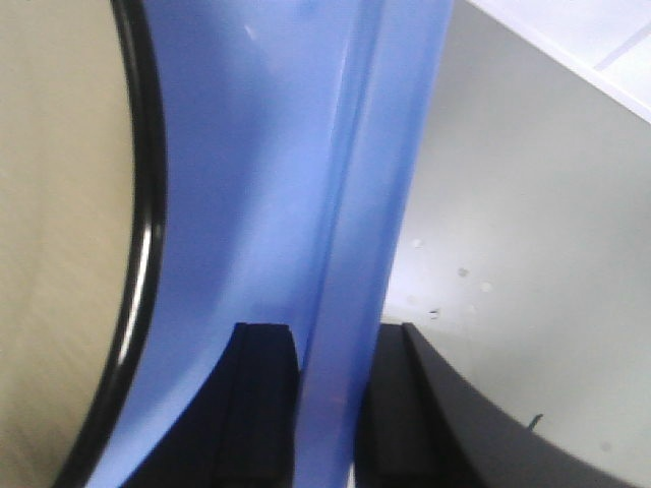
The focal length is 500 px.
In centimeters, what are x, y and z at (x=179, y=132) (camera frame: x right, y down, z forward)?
(-3.9, -2.6, 13.7)

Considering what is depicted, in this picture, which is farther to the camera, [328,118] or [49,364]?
[328,118]

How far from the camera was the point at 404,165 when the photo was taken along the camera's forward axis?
0.117m

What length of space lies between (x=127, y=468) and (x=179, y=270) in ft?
0.199

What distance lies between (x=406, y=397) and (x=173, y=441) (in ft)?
0.127

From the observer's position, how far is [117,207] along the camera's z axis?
0.361 feet

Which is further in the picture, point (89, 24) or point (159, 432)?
point (159, 432)

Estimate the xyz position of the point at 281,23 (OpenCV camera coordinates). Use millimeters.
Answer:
(-12, -56, 138)

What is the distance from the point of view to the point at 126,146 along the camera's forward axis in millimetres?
107

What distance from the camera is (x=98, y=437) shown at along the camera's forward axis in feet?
0.329

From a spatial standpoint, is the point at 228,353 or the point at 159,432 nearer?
the point at 228,353

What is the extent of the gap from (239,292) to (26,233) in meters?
0.057

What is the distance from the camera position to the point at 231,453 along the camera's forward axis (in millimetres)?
72

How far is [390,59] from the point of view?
0.384ft

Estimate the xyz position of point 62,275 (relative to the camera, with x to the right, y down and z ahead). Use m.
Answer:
(-0.060, 0.011, 0.116)

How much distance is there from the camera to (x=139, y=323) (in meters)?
0.090

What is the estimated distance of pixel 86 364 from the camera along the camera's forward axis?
11.3 centimetres

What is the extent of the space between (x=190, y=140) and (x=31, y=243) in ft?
0.152

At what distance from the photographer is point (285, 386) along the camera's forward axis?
0.292 ft

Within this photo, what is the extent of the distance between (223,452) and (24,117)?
8.8 cm

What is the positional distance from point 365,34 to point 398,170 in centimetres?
4.5
